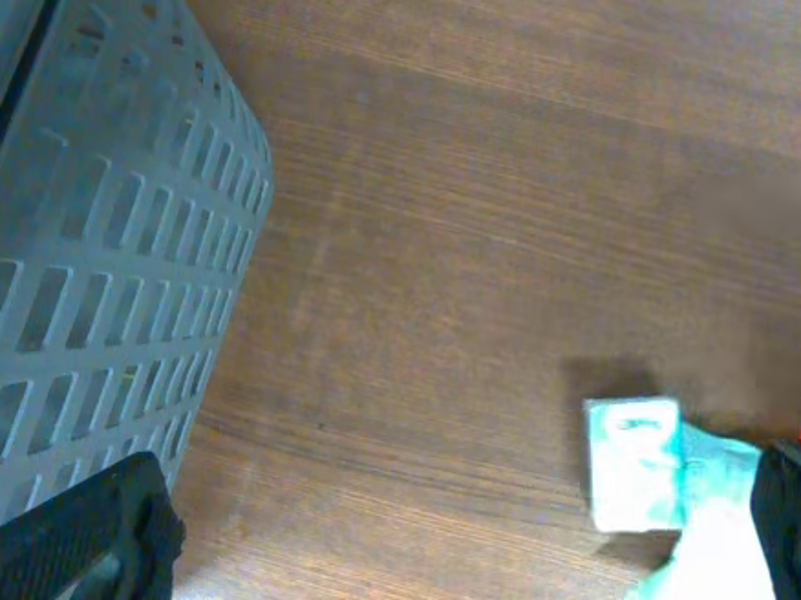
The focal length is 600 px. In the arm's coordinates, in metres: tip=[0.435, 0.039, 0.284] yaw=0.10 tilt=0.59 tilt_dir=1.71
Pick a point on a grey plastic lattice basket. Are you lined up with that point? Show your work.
Grey plastic lattice basket: pixel (50, 370)
Going straight down, the gripper lands at: (471, 383)
Error right in the image ≈ -0.142 m
Error up in the image ≈ 0.012 m
Image right, in the arm's axes = (cos(yaw), sin(yaw)) = (cos(0.10), sin(0.10)) = (0.995, 0.100)
Image up, in the arm's axes = (-sin(yaw), cos(yaw)) = (-0.100, 0.995)
Move = error right × image right + error up × image up = -0.142 × (0.995, 0.100) + 0.012 × (-0.100, 0.995) = (-0.142, -0.002) m
New position = tip + move = (0.435, 0.039) + (-0.142, -0.002) = (0.293, 0.037) m
Distance to move = √((-0.142)² + (-0.002)²) = 0.142 m
Lined up (within 0.02 m)? 0.142 ≥ 0.02, so no
